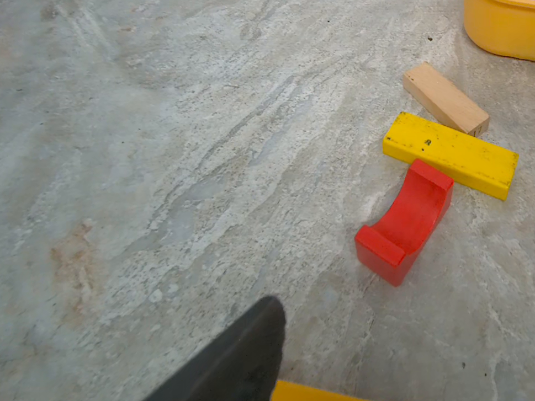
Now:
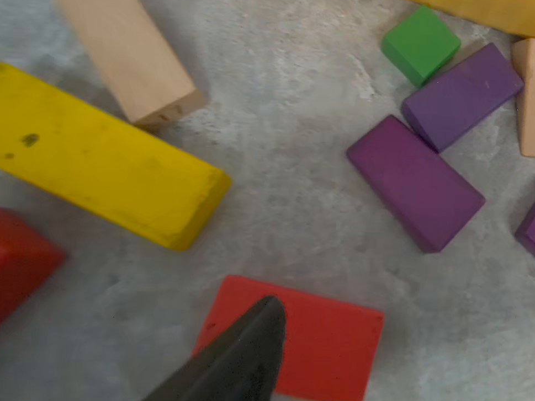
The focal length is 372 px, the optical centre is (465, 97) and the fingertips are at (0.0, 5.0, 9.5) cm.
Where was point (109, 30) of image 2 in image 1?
[441, 93]
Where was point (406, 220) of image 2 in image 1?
out of view
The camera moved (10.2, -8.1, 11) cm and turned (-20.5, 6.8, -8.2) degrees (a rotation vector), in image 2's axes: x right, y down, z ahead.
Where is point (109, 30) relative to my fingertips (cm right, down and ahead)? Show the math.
In image 1: (441, 93)
Lens distortion: small
Corrected for the turn = (441, 93) rotated by (20.5, -6.8, 8.2) degrees = (403, -55)
Shift in x = 403 − 109 = 294 px
Pixels from centre = 403 − 465 = -62 px
Depth = (focal length × move right − pixels from centre × move ahead) ÷ shift = (372 × 10.2 − (-62) × 11) ÷ 294 = (3794.4 − (-682)) ÷ 294 = 4476.4 ÷ 294 = 15.2 cm
Right of the camera = (x − centre x) × depth ÷ focal length = (109 − 465) × 15.2 ÷ 372 = -14.5 cm
Down from the camera = (y − centre y) × depth ÷ focal length = (30 − 97) × 15.2 ÷ 372 = -2.7 cm
From the fingertips = (right, down, depth) − fingertips = (-14.5, -2.7, 15.2) − (0.0, 5.0, 9.5) = (-14.5, -7.7, 5.7) cm
Between the fingers? no
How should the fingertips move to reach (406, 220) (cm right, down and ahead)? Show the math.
In image 1: out of view, so can't triangulate
Depth by eye ≈ 15.7 cm
Right of the camera ≈ -2.5 cm
Down from the camera ≈ 4.8 cm
From the fingertips = (right, down, depth) − fingertips = (-2.5, 4.8, 15.7) − (0.0, 5.0, 9.5) = (-2.5, -0.2, 6.2) cm
Between the fingers? no
